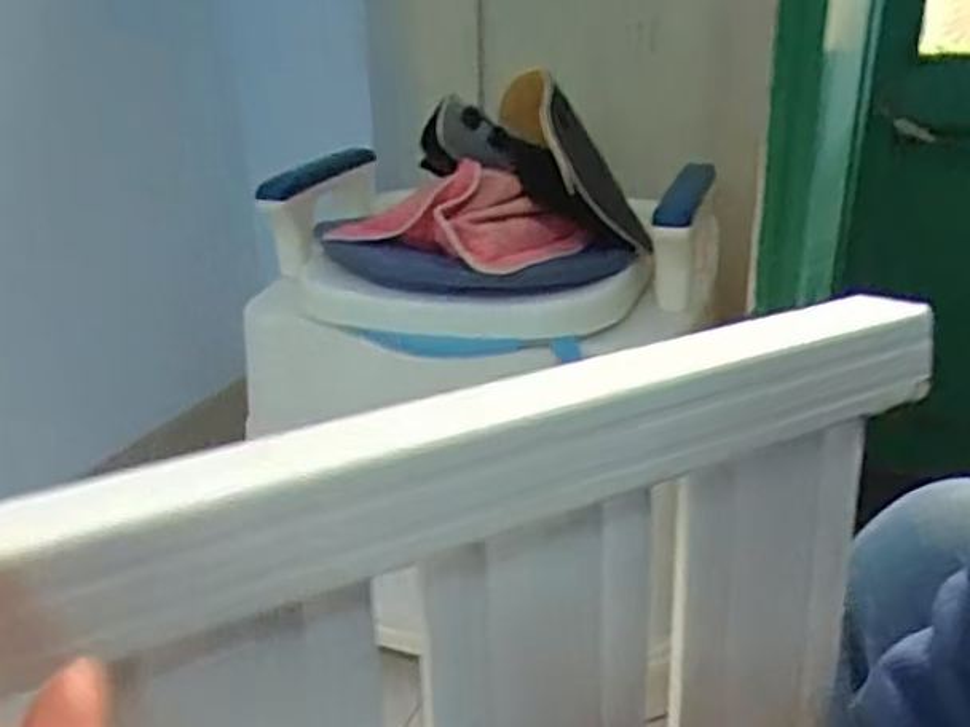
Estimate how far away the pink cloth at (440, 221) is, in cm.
93.4
